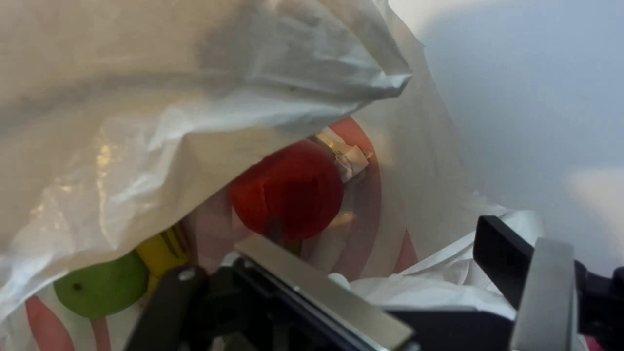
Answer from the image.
<question>Work out how far the spot at pixel (546, 96) is from the camera's viewpoint.</question>
<answer>24.3 cm</answer>
<question>More than 20 cm between the camera and the spot at pixel (538, 114)?</question>
<answer>yes</answer>
<question>Need depth of the spot at pixel (563, 13) from the camera.</question>
<answer>22.9 cm</answer>
